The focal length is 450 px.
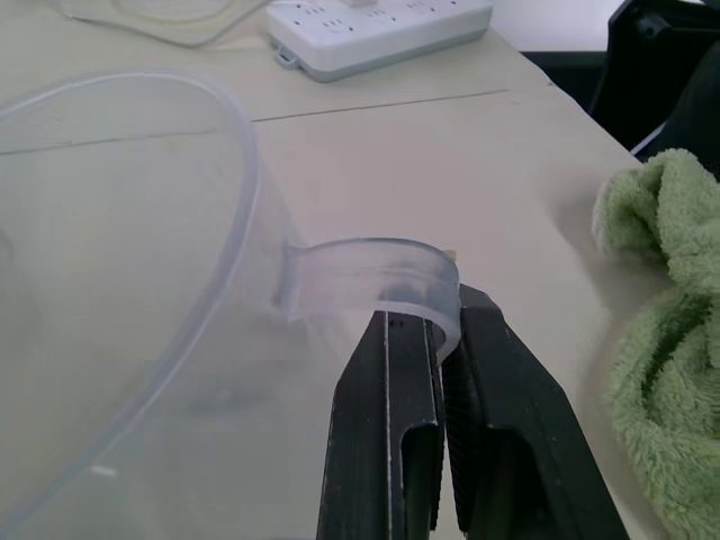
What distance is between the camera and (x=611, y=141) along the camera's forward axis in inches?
11.83

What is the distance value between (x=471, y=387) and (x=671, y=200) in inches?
7.08

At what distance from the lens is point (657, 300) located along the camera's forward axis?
193 millimetres

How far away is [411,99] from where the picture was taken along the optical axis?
1.053 feet

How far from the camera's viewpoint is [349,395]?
0.064 m

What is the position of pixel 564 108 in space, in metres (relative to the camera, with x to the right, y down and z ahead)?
(0.155, -0.120, 0.326)

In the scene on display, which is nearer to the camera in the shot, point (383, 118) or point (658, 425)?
point (658, 425)

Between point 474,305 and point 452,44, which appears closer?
point 474,305

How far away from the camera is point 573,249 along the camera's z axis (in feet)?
0.752

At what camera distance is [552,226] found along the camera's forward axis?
9.47 inches

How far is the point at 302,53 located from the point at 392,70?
75 mm

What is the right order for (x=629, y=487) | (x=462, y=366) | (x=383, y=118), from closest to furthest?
(x=462, y=366) → (x=629, y=487) → (x=383, y=118)

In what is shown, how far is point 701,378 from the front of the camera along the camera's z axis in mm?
165

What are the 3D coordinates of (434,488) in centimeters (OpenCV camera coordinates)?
(1.1, 3.1, 6.2)

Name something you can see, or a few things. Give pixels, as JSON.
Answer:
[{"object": "small clear plastic cup", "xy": [114, 281]}]

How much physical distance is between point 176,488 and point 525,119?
308 mm

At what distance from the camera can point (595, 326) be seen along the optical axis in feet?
0.643

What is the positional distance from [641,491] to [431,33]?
34.7 centimetres
